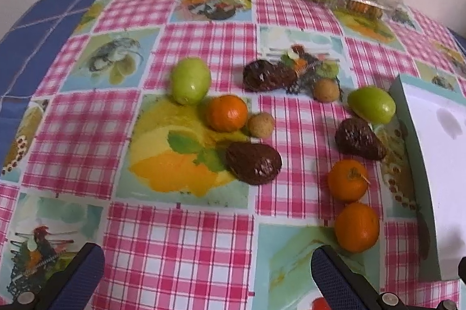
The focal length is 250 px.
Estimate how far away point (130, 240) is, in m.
0.193
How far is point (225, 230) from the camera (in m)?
0.191
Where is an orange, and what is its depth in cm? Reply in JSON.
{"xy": [358, 222], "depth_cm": 15.6}
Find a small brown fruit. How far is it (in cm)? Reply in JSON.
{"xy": [261, 123], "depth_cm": 20.6}
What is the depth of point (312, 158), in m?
0.211
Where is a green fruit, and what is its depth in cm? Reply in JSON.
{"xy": [371, 103], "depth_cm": 19.9}
